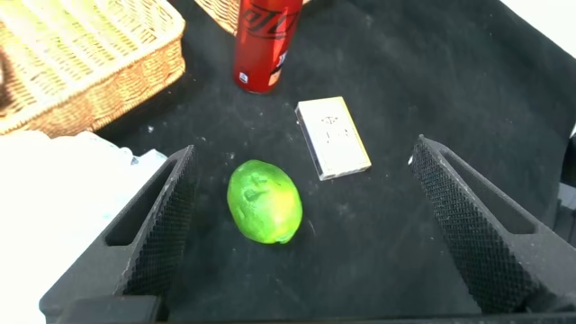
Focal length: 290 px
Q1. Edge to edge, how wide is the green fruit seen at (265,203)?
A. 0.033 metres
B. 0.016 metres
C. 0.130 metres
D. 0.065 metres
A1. D. 0.065 metres

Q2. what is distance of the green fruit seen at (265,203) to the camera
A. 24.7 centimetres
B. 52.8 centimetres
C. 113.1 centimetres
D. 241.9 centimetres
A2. A. 24.7 centimetres

